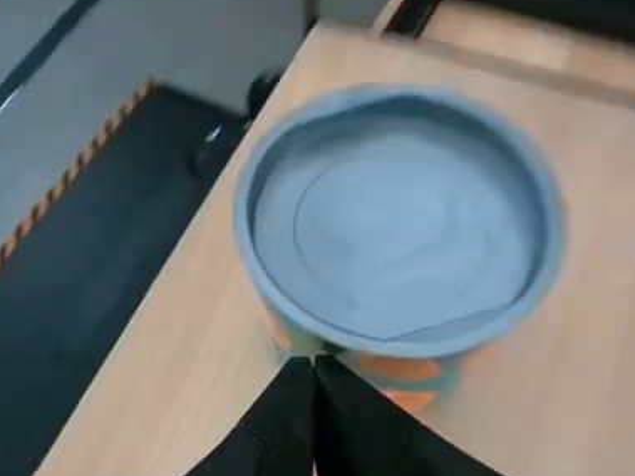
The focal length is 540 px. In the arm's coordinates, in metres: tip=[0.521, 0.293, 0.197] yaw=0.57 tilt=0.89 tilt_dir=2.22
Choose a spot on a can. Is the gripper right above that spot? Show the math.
Can: pixel (399, 215)
Going straight down, the gripper lands at: (311, 432)
Error right in the picture ≈ 0.021 m
Error up in the picture ≈ 0.035 m
Picture right, in the arm's axes = (cos(yaw), sin(yaw)) = (cos(0.57), sin(0.57)) = (0.842, 0.540)
Picture up, in the arm's axes = (-sin(yaw), cos(yaw)) = (-0.540, 0.842)
Move = error right · picture right + error up · picture up = 0.021 · (0.842, 0.540) + 0.035 · (-0.540, 0.842) = (-0.001, 0.041) m
New position = tip + move = (0.521, 0.293) + (-0.001, 0.041) = (0.520, 0.334) m
Length of the move = √((-0.001)² + 0.041²) = 0.041 m
Lined up (within 0.02 m)? 0.041 ≥ 0.02, so no
